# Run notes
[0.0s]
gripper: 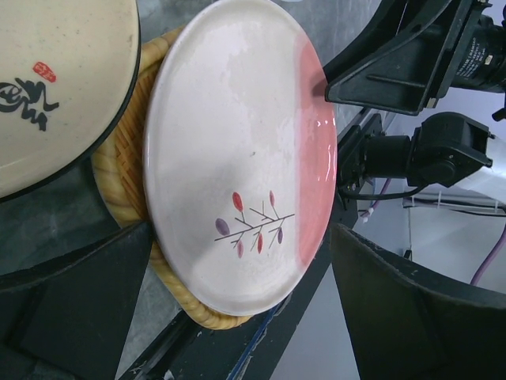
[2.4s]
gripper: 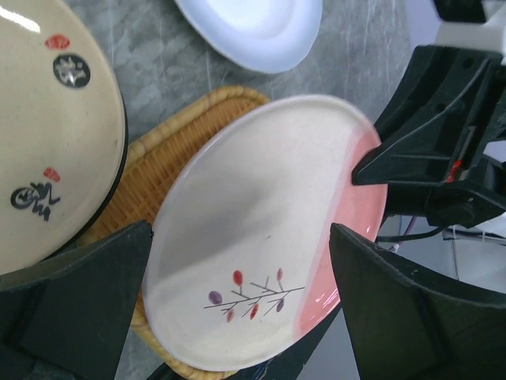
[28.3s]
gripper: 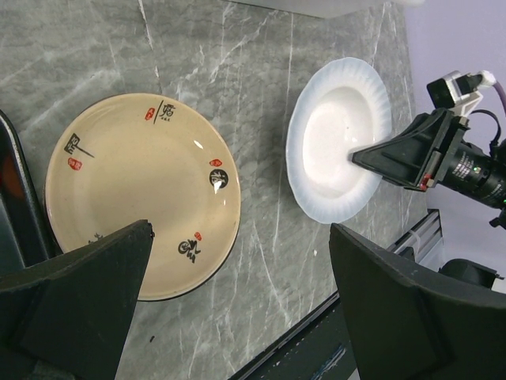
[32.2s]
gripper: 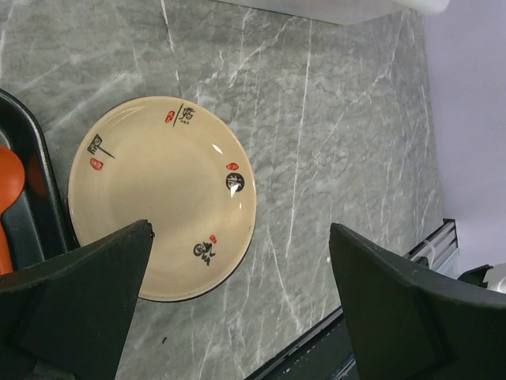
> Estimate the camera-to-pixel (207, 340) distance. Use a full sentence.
Measured from the camera, pixel (207, 340) is 0.295 m away.
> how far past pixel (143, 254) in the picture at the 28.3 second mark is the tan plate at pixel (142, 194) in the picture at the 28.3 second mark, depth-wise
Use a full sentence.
Taking pixel (143, 254) in the picture at the 28.3 second mark as the reference, the tan plate at pixel (142, 194) in the picture at the 28.3 second mark is farther away by 0.103 m.
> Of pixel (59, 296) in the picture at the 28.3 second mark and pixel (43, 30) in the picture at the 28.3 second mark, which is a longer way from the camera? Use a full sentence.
Between pixel (59, 296) in the picture at the 28.3 second mark and pixel (43, 30) in the picture at the 28.3 second mark, the object deeper in the scene is pixel (43, 30) in the picture at the 28.3 second mark.
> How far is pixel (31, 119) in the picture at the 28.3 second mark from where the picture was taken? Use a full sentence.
The depth of pixel (31, 119) in the picture at the 28.3 second mark is 0.212 m.
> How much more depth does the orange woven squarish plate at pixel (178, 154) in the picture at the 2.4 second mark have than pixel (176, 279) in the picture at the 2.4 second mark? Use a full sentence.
From the viewpoint, the orange woven squarish plate at pixel (178, 154) in the picture at the 2.4 second mark is farther than pixel (176, 279) in the picture at the 2.4 second mark by approximately 0.031 m.
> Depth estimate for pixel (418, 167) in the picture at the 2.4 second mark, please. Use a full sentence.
The range from the camera to pixel (418, 167) in the picture at the 2.4 second mark is 0.252 m.
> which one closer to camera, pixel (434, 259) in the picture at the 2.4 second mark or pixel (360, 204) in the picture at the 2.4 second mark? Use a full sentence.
Of the two, pixel (434, 259) in the picture at the 2.4 second mark and pixel (360, 204) in the picture at the 2.4 second mark, the one nearest the camera is pixel (360, 204) in the picture at the 2.4 second mark.
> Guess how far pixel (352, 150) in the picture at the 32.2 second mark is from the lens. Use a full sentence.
Pixel (352, 150) in the picture at the 32.2 second mark sits 0.459 m from the camera.
